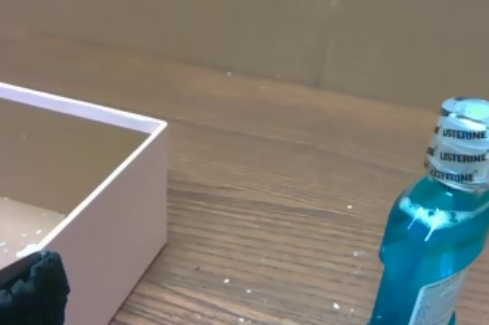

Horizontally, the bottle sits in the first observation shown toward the right.
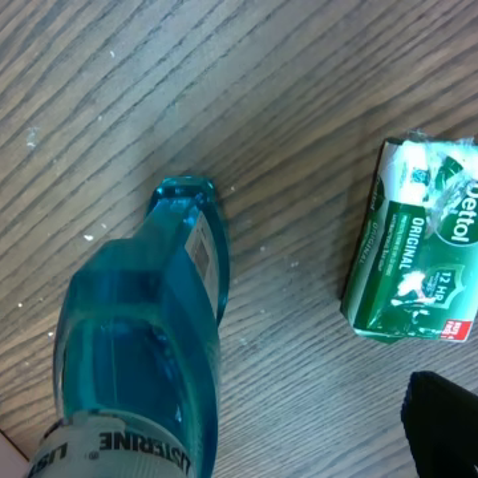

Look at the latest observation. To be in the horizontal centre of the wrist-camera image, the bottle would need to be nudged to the right.
